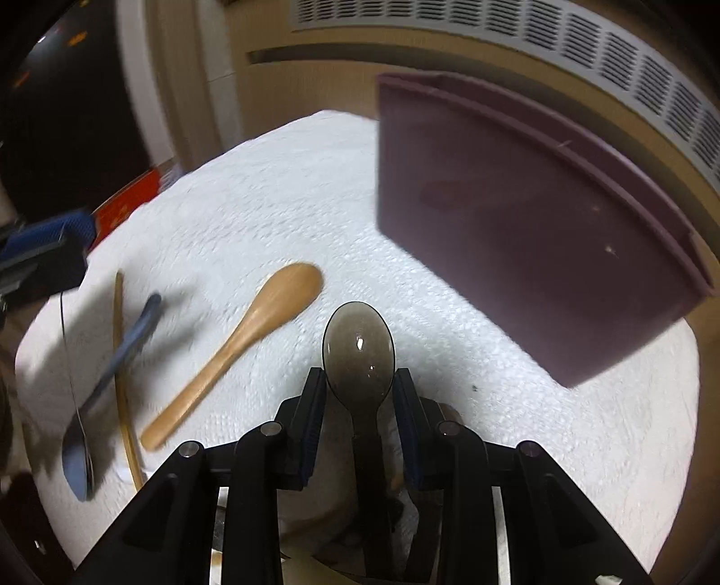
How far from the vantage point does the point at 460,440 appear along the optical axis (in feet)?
0.234

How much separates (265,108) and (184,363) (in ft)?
1.640

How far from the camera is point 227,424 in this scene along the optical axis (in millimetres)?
116

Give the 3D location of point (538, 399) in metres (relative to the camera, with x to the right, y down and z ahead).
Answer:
(0.099, 0.051, 0.122)

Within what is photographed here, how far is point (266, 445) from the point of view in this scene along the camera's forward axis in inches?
2.75

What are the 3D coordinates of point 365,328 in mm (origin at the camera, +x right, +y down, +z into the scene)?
(3, 10, 122)

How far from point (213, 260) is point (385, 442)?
0.519ft

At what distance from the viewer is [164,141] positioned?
1.223 m

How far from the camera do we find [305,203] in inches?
8.08

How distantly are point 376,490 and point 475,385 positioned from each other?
71 millimetres

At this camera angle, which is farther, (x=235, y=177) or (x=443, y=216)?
(x=235, y=177)

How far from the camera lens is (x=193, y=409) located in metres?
0.119

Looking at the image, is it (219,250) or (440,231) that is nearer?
(440,231)

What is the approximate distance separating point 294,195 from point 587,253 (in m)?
0.206

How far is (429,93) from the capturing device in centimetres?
9.1

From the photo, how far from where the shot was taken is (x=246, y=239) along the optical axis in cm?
18.4

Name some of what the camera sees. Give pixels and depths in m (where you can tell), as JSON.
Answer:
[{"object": "wooden spoon", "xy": [252, 335], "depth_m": 0.139}, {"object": "thin wooden stick", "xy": [122, 374]}, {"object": "smoky translucent spoon", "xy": [359, 349], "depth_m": 0.120}]
